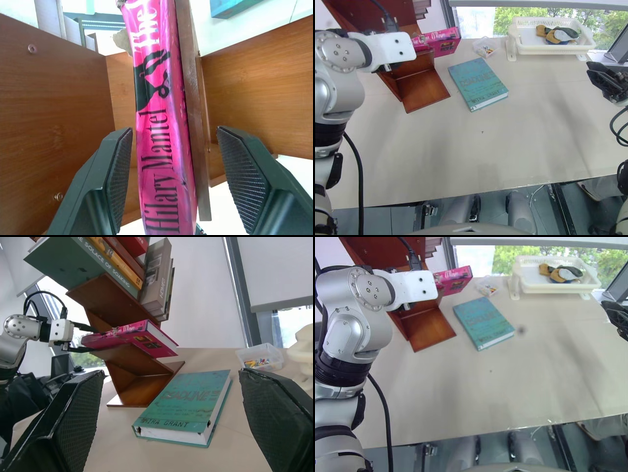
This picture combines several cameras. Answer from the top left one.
Q: Need the closer of the wooden bookshelf at pixel column 58, row 122 and the pink book at pixel column 164, row 146 to the camera. Answer in JSON.
A: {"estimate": "pink book"}
Q: What distance separates pixel column 13, row 69 from the camera (m)? Answer in JSON.
A: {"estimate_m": 0.151}
Q: how far between the wooden bookshelf at pixel column 58, row 122 and pixel column 173, row 46
(Unit: m) Answer in JSON.
A: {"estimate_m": 0.152}
Q: What's the depth to pixel column 237, row 58 (m)? Answer in JSON.
A: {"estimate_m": 0.282}
Q: Given pixel column 35, row 118 and pixel column 149, row 49, return the one farther from the camera. Answer in JSON.
A: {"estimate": "pixel column 35, row 118"}
Q: Compare the depth of pixel column 173, row 46 and pixel column 215, row 100; which is closer to the camera? Answer in JSON.
A: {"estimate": "pixel column 173, row 46"}
